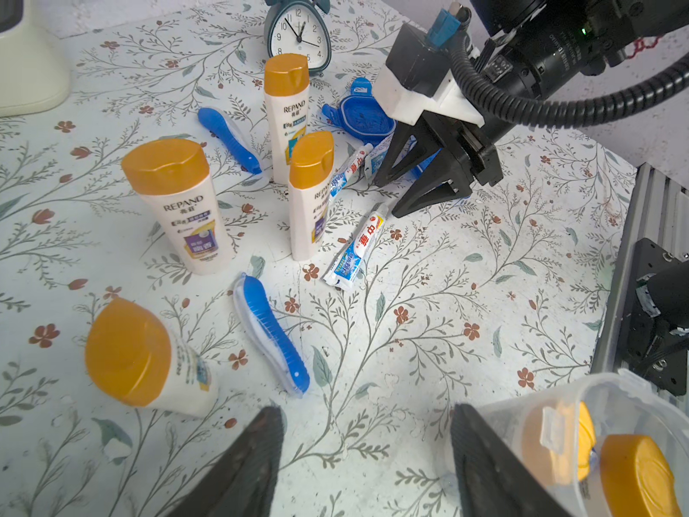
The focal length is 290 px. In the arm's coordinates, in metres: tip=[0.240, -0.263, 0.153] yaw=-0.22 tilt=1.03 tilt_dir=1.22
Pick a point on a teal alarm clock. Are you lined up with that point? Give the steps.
Teal alarm clock: pixel (296, 27)
Spot straight below the gripper: (335, 434)
Offset right in the image ≈ -0.084 m
Offset up in the image ≈ 0.425 m
Image right, in the arm's axes = (cos(yaw), sin(yaw)) = (cos(-0.22), sin(-0.22)) = (0.976, -0.218)
Image up, in the arm's axes = (-sin(yaw), cos(yaw)) = (0.218, 0.976)
Move = offset right × image right + offset up × image up = -0.084 × (0.976, -0.218) + 0.425 × (0.218, 0.976) = (0.011, 0.433) m
New position = tip + move = (0.240, -0.263) + (0.011, 0.433) = (0.251, 0.170) m
Length of the move = √(0.011² + 0.433²) = 0.433 m
Lined up (within 0.02 m)? 0.433 ≥ 0.02, so no
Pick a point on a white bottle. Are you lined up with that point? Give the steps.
White bottle: pixel (287, 67)
Spot straight below the gripper: (335, 434)
Offset right in the image ≈ -0.065 m
Offset up in the image ≈ 0.234 m
Image right, in the arm's axes = (cos(yaw), sin(yaw)) = (cos(-0.22), sin(-0.22)) = (0.976, -0.218)
Image up, in the arm's axes = (-sin(yaw), cos(yaw)) = (0.218, 0.976)
Move = offset right × image right + offset up × image up = -0.065 × (0.976, -0.218) + 0.234 × (0.218, 0.976) = (-0.012, 0.243) m
New position = tip + move = (0.240, -0.263) + (-0.012, 0.243) = (0.228, -0.020) m
Length of the move = √((-0.012)² + 0.243²) = 0.243 m
Lined up (within 0.02 m)? 0.243 ≥ 0.02, so no
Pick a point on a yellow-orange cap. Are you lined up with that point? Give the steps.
Yellow-orange cap: pixel (166, 166)
Spot straight below the gripper: (335, 434)
Offset right in the image ≈ -0.114 m
Offset up in the image ≈ 0.120 m
Image right, in the arm's axes = (cos(yaw), sin(yaw)) = (cos(-0.22), sin(-0.22)) = (0.976, -0.218)
Image up, in the arm's axes = (-sin(yaw), cos(yaw)) = (0.218, 0.976)
Move = offset right × image right + offset up × image up = -0.114 × (0.976, -0.218) + 0.120 × (0.218, 0.976) = (-0.085, 0.142) m
New position = tip + move = (0.240, -0.263) + (-0.085, 0.142) = (0.155, -0.121) m
Length of the move = √((-0.085)² + 0.142²) = 0.165 m
Lined up (within 0.02 m)? 0.165 ≥ 0.02, so no
